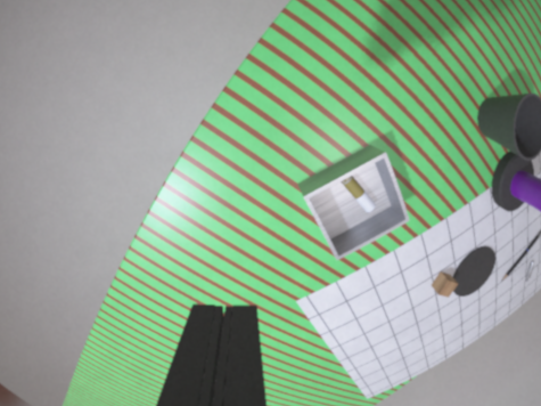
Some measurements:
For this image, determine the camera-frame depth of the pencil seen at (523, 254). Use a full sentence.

The image puts the pencil seen at (523, 254) at a depth of 37.4 cm.

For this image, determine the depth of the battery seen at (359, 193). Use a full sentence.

The image puts the battery seen at (359, 193) at a depth of 29.9 cm.

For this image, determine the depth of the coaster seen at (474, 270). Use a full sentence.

The image puts the coaster seen at (474, 270) at a depth of 37.4 cm.

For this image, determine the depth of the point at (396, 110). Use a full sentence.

The image puts the point at (396, 110) at a depth of 28.4 cm.

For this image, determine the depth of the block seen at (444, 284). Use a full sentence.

The image puts the block seen at (444, 284) at a depth of 35.2 cm.

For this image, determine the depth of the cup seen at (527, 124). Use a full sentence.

The image puts the cup seen at (527, 124) at a depth of 24.7 cm.

